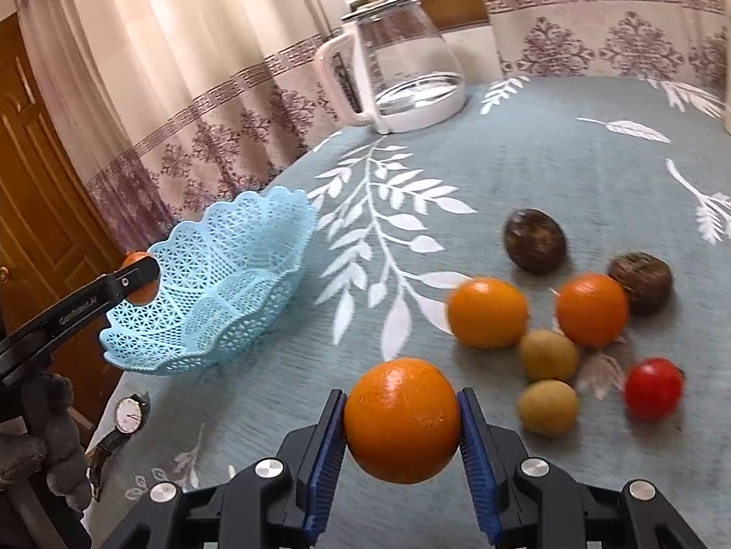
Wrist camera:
Please work out how wide the orange at (400, 416) is. [millimetres] Number only.
Answer:
35
If you stretched a string from the basket at (232, 269) straight to the orange at (400, 416), how long would it be in millimetres? Number only.
Answer:
300
